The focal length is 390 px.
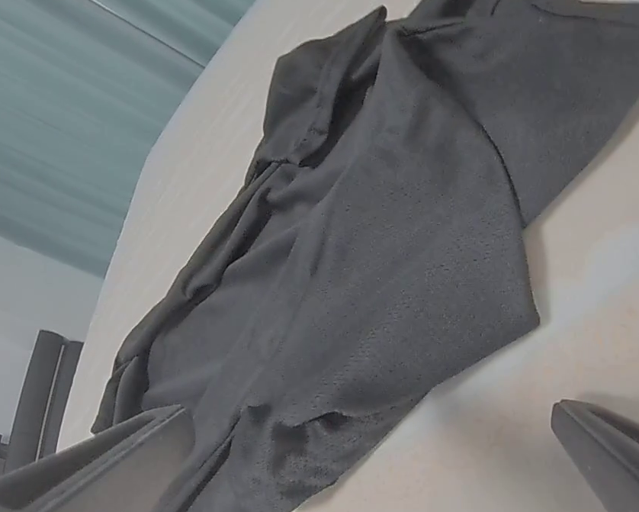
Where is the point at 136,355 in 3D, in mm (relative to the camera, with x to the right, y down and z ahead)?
(-192, 105, 397)

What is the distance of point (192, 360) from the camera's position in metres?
0.303

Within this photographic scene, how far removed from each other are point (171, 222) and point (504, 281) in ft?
1.717

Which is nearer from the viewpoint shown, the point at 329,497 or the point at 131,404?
the point at 329,497

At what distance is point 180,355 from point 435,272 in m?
0.261

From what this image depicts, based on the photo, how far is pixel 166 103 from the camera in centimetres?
164.5

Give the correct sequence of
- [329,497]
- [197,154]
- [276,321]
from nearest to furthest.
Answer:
1. [329,497]
2. [276,321]
3. [197,154]

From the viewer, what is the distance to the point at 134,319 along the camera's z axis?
528 mm

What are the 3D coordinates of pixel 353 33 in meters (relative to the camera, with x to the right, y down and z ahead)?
(0.020, -0.148, 0.238)

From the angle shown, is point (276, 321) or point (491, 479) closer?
point (491, 479)

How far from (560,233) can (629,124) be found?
0.145 feet

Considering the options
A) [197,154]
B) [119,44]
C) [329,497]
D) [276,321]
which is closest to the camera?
[329,497]

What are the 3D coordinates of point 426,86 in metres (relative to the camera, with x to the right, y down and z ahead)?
(0.044, -0.071, 0.152)

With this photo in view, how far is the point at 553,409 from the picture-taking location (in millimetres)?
90

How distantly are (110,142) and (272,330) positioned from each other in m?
1.925

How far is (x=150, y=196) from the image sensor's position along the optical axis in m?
0.854

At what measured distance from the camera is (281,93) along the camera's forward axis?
269 mm

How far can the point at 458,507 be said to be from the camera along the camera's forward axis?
0.108m

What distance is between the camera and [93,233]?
86.22 inches

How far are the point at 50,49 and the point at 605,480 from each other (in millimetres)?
1993

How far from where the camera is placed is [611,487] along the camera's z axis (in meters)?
0.061

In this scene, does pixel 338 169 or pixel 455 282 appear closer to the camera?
pixel 455 282

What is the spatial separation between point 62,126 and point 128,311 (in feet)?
5.162
